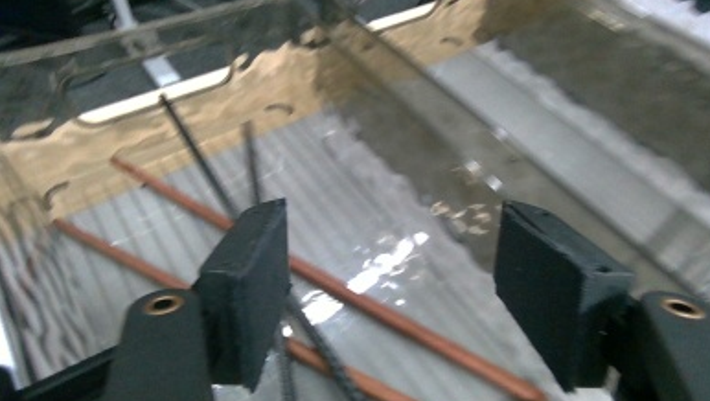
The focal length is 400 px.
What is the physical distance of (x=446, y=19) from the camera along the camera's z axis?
329 mm

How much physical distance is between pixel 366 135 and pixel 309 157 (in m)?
0.050

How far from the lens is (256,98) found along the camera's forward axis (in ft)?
0.841

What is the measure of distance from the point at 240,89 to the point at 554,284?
21.8 centimetres

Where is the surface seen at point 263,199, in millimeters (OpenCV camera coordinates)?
(-51, 0, 226)

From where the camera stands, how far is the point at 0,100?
174 mm

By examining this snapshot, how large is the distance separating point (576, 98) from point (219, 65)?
0.261 metres

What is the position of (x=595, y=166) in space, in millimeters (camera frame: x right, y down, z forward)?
(168, -24, 277)

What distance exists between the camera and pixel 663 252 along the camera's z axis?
0.785 feet

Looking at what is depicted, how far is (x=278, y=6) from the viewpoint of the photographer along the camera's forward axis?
217mm

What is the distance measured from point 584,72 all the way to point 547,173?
0.182 meters

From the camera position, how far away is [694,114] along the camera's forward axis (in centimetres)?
25.5

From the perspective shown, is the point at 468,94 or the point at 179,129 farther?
the point at 468,94

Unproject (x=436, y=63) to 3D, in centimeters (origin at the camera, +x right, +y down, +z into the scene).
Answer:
(6.7, -11.2, 32.7)

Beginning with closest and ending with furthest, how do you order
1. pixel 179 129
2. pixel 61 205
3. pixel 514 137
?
pixel 61 205 → pixel 179 129 → pixel 514 137

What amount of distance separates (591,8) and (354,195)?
0.215 m

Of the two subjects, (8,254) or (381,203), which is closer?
(8,254)

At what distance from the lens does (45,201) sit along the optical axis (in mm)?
208

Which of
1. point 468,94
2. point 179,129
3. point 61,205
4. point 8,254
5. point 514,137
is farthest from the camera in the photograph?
point 468,94

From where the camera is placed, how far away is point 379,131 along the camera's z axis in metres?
0.201

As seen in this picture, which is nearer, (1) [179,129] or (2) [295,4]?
(2) [295,4]

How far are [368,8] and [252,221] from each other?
229 mm

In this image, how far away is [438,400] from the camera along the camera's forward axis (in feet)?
0.577
